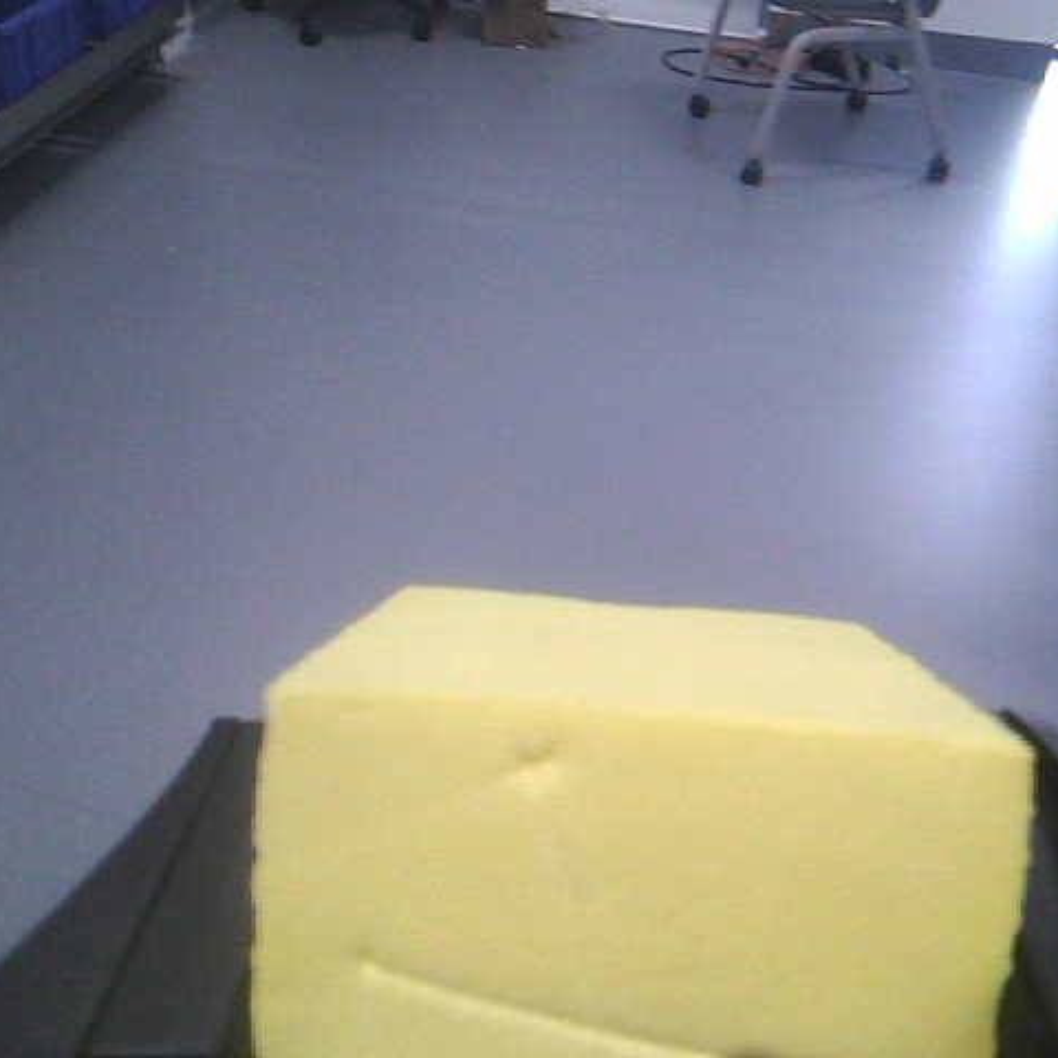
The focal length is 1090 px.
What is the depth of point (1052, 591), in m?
1.593
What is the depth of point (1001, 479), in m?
1.802
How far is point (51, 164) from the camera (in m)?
2.502
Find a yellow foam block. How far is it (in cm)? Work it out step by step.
Position in the image: (565, 827)
Edge pixels: (256, 823), (1028, 823)
Apparent size = 1028 - 256 = 772 px
Actual size ≈ 6.1 cm
Depth = focal length * actual size / apparent size = 1090 * 6.1 / 772 = 8.6 cm
